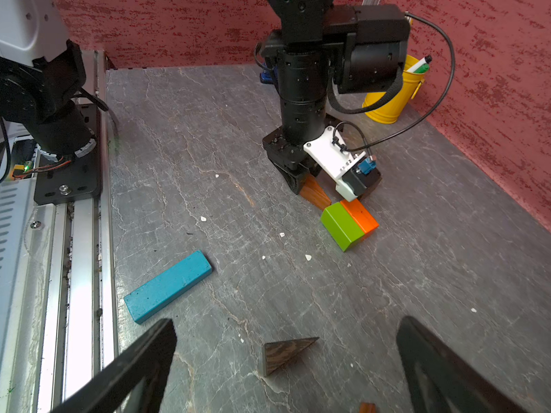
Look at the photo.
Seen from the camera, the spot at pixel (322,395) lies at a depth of 24.3 cm.
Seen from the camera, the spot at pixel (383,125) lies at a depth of 54.4 cm.
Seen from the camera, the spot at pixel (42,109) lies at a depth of 27.5 cm.
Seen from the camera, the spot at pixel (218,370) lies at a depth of 24.4 cm.
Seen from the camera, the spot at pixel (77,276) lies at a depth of 27.6 cm.
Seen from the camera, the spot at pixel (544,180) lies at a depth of 43.4 cm.
